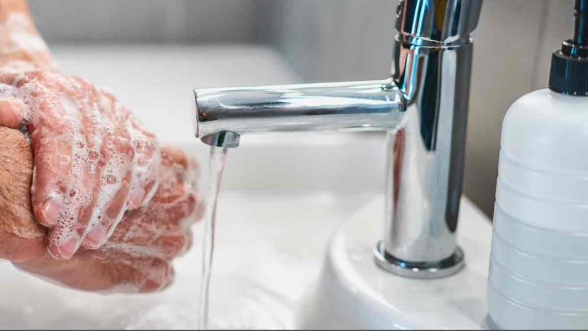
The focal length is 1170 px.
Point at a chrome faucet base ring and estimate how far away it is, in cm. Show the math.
Position in the image: (418, 266)
Opposite edges: (376, 261), (462, 267)
Apparent size = sqrt((462 - 376)**2 + (267 - 261)**2) = 86 px
True size ~ 5.2 cm
Depth = focal length * true size / apparent size = 1170 * 5.2 / 86 = 70.7 cm
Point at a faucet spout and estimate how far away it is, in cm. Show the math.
Position in the image: (297, 108)
Opposite edges: (196, 115), (405, 103)
Apparent size = sqrt((405 - 196)**2 + (115 - 103)**2) = 209 px
True size ~ 11.5 cm
Depth = focal length * true size / apparent size = 1170 * 11.5 / 209 = 64.4 cm
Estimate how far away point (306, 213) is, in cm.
91.7
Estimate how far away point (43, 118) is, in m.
0.61
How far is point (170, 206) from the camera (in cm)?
69.3
